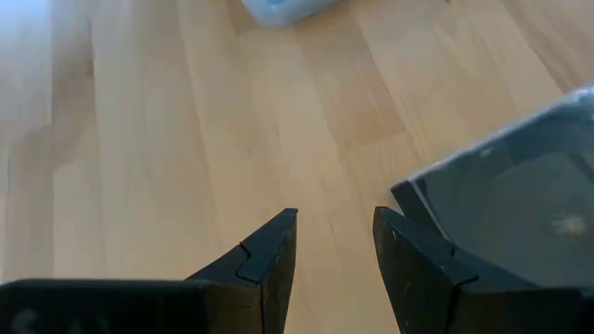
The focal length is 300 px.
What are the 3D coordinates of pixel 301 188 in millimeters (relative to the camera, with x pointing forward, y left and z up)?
(204, -1, -13)

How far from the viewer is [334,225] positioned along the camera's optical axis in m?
0.192

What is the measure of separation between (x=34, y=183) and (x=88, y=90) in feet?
0.307

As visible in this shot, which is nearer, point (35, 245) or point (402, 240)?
point (402, 240)

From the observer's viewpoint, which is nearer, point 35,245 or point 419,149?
point 419,149

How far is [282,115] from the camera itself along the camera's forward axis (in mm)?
224

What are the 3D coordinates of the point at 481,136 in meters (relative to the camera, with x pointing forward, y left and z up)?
(0.188, -0.114, 0.021)

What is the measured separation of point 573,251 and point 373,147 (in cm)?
12.1

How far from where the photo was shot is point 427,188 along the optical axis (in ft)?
0.607

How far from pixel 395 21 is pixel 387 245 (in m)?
0.196

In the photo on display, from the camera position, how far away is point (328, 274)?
18.4 cm

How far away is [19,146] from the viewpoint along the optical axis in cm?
27.5

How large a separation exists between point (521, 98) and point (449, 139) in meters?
0.052

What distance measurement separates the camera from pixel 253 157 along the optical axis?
0.718 ft

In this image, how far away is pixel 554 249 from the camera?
16.1 cm

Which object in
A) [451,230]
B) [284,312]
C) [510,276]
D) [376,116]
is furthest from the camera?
[376,116]

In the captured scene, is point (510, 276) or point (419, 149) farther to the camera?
point (419, 149)

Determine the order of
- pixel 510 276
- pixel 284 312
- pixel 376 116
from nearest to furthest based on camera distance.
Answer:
pixel 510 276, pixel 284 312, pixel 376 116

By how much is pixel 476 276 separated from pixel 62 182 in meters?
0.305

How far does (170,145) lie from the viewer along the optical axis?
238mm

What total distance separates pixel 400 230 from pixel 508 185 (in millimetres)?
133

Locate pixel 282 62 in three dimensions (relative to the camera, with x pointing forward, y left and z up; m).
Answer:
(0.237, 0.014, 0.085)

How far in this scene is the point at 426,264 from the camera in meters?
0.066
